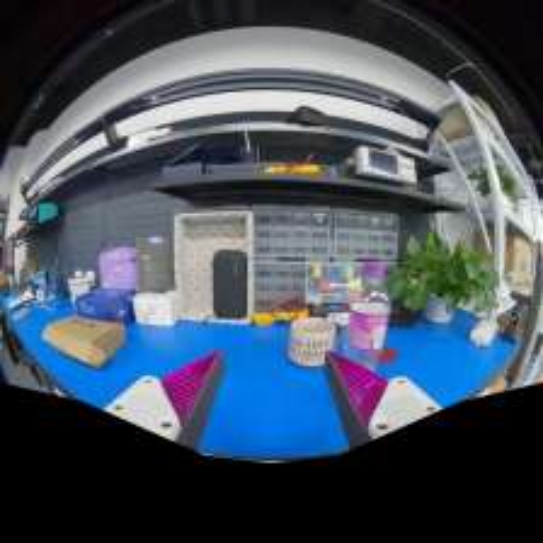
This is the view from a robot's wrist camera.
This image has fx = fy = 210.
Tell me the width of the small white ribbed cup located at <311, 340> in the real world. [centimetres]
8.9
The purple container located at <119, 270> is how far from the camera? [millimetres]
631
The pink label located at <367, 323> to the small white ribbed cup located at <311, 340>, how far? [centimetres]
15.7
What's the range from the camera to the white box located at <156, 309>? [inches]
23.0
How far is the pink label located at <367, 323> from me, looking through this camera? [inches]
10.0
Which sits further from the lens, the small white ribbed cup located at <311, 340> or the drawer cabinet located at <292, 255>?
drawer cabinet
